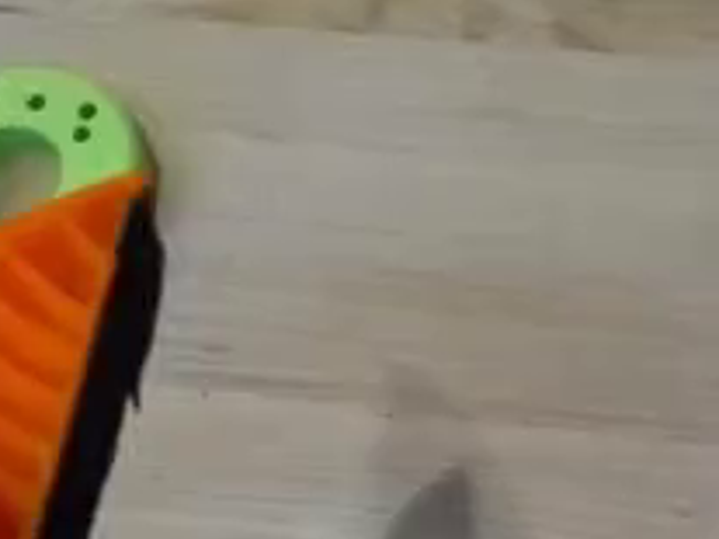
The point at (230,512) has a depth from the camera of 401 mm.
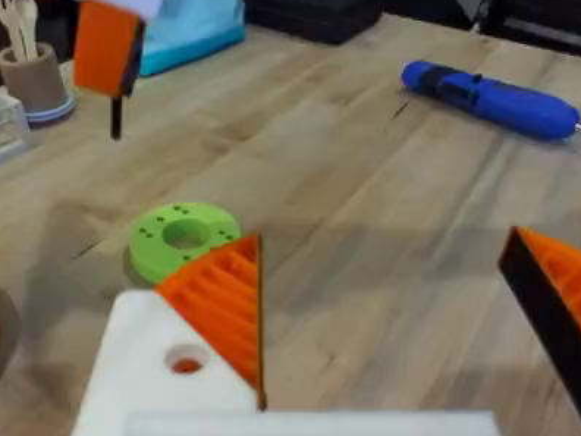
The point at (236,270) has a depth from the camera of 189 mm.
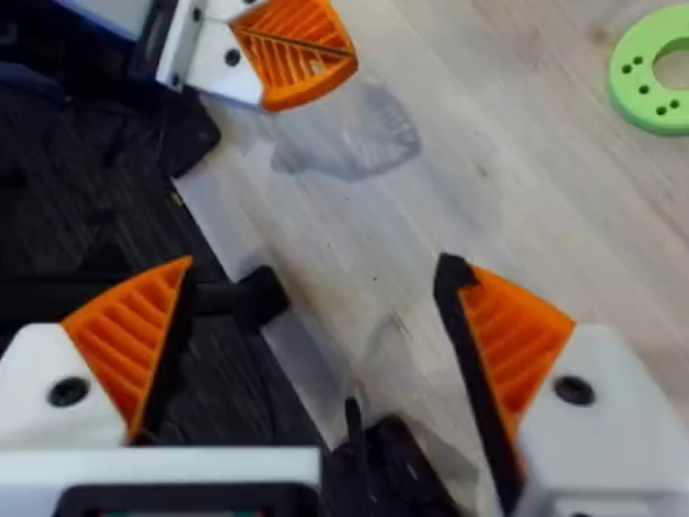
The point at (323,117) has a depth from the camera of 473 mm.
